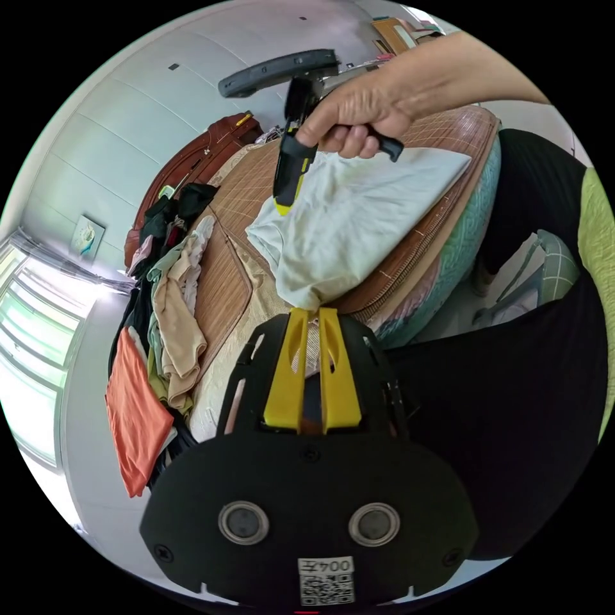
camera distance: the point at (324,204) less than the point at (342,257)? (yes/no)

No

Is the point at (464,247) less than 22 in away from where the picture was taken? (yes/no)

Yes

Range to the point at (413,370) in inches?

Roughly 7.4 in

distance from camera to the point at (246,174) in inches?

Roughly 42.6 in

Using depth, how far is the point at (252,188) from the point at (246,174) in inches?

Roughly 20.7 in

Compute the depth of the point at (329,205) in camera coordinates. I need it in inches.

Roughly 12.6 in

